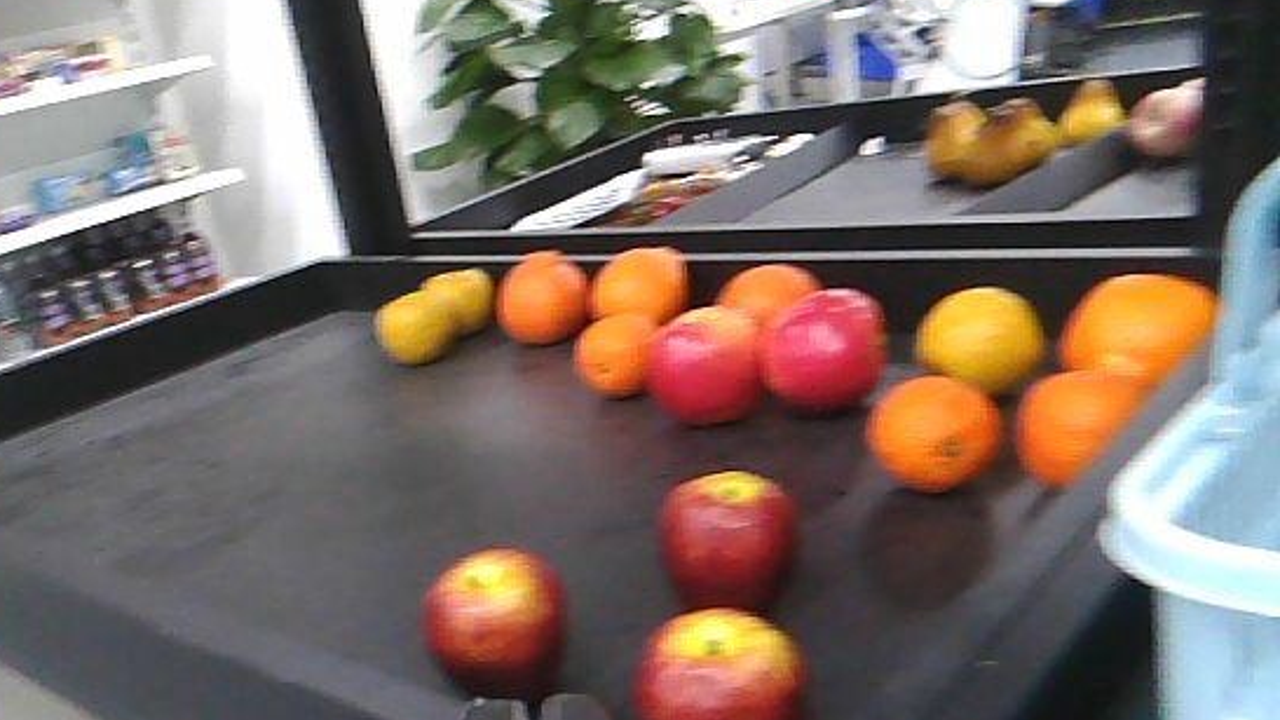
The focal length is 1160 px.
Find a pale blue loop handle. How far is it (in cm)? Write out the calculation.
Position in the image: (1250, 249)
Opposite edges: (1244, 193), (1244, 404)
Span in the image = 404 - 193 = 211 px
Physical span ≈ 8.0 cm
Distance = focal length · physical span / span in the image = 1160 · 8.0 / 211 = 44.0 cm
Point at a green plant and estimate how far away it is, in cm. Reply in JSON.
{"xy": [568, 62], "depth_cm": 292.5}
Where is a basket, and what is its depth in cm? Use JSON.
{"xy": [1194, 503], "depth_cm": 40.4}
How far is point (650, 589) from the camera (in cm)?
70.6
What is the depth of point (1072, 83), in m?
1.602
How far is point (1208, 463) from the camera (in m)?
0.416
